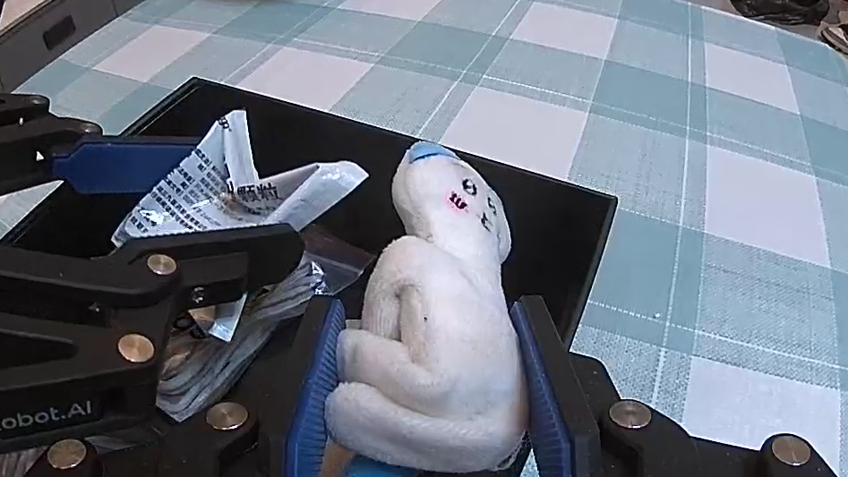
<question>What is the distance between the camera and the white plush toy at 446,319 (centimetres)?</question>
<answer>10.2 cm</answer>
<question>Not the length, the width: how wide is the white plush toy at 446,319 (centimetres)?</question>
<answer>3.5 cm</answer>
